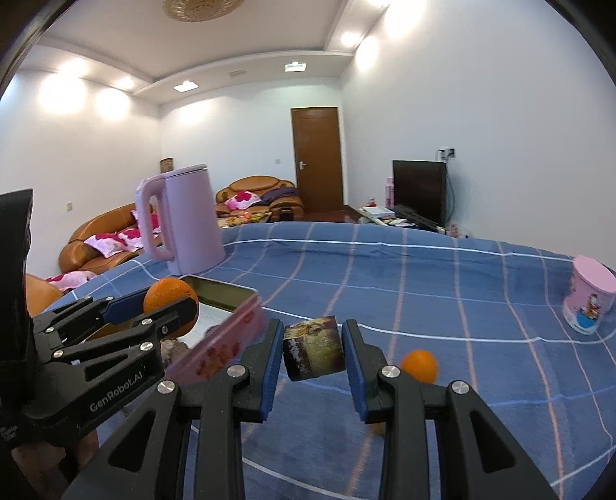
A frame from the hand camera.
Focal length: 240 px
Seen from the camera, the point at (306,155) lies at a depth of four hundred one centimetres.
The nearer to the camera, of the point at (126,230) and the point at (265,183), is the point at (126,230).
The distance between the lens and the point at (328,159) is four hundred nine centimetres.
